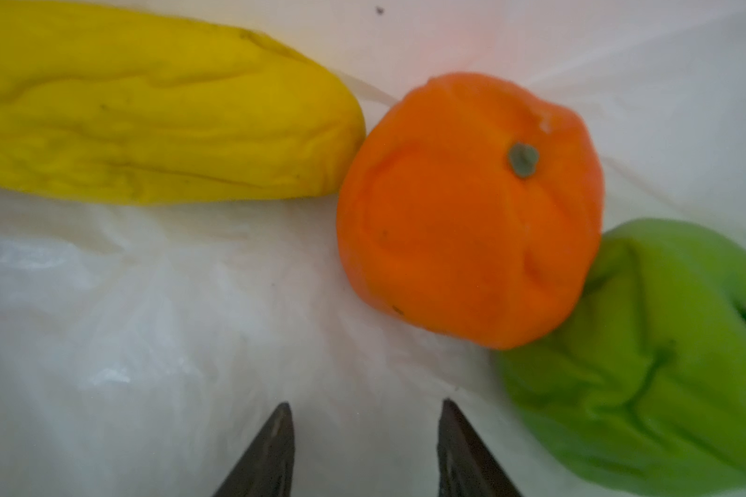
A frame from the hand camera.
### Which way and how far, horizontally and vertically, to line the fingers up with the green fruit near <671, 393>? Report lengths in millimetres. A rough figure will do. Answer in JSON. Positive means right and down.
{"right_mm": 82, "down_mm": -16}

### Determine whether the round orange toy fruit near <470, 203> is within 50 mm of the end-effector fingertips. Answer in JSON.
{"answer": false}

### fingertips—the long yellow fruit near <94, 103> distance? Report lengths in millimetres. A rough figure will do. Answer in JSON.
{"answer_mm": 103}

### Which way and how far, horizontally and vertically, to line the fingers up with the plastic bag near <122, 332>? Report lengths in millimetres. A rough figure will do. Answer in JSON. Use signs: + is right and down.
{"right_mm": -72, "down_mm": -22}

